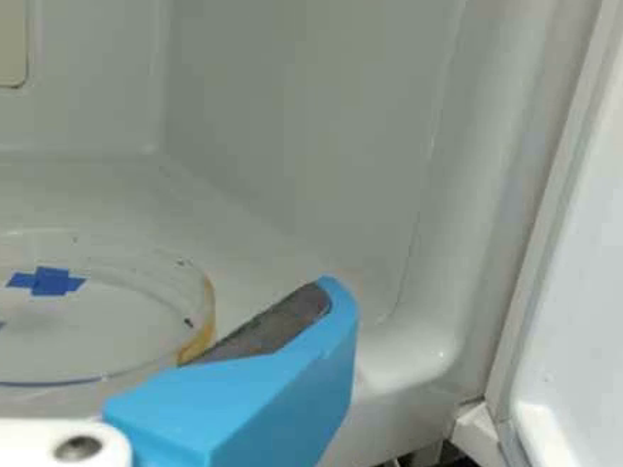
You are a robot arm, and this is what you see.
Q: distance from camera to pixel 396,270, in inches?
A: 9.4 in
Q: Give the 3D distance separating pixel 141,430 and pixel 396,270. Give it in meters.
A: 0.174 m
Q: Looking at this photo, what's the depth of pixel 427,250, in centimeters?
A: 22.4 cm
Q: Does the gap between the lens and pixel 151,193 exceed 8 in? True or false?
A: true
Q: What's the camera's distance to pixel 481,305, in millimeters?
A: 219 mm
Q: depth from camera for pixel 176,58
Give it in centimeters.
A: 37.9 cm
